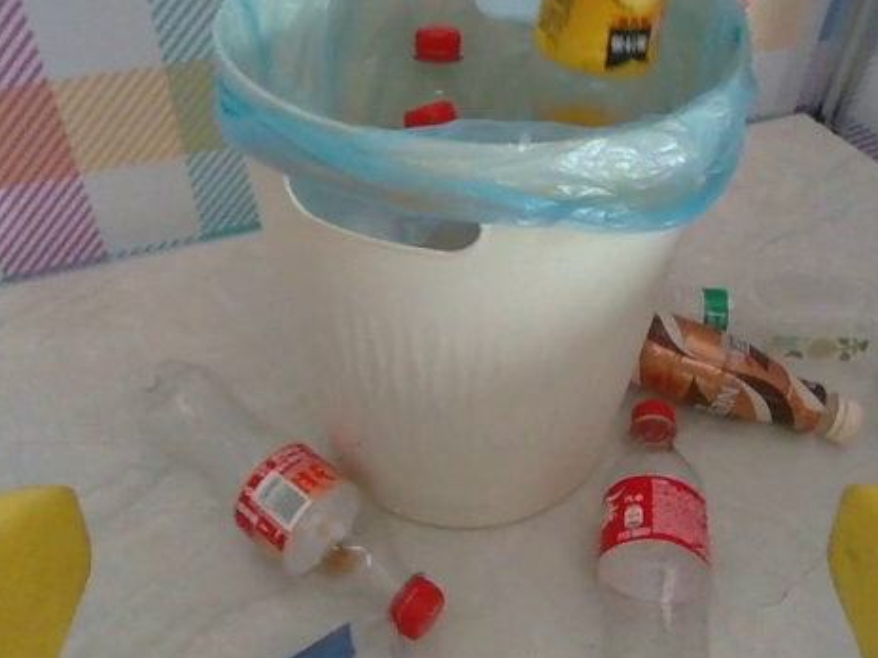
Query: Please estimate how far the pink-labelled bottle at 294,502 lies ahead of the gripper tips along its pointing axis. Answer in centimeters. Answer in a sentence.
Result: Only counting the approach direction, the pink-labelled bottle at 294,502 is forward of the fingertip plane by 24.6 cm.
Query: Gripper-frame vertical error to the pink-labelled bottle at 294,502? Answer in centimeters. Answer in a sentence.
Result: The gripper's vertical error to the pink-labelled bottle at 294,502, expressed in its own frame, is 24.4 cm down.
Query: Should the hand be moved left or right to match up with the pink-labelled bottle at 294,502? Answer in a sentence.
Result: To grasp the pink-labelled bottle at 294,502, the jaws have to slide left.
